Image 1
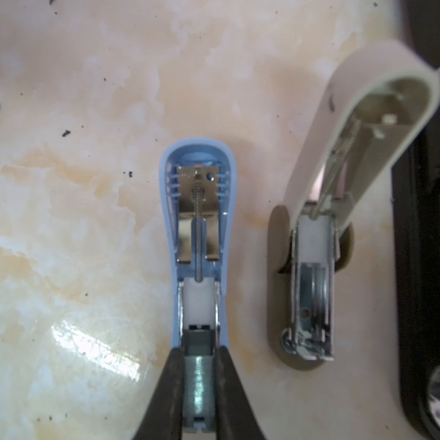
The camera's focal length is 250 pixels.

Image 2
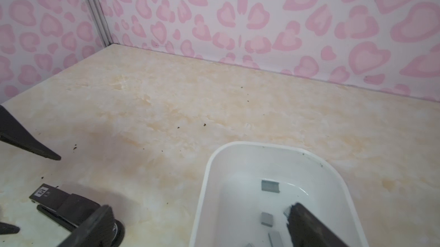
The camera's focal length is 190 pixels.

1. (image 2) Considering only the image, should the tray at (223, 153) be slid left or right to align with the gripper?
left
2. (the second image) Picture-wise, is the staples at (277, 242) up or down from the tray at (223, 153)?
down
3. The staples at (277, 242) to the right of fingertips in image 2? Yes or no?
yes
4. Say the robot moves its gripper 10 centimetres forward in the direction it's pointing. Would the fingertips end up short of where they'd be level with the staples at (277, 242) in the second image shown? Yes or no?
no
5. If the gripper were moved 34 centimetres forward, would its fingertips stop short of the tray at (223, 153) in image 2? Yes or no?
no
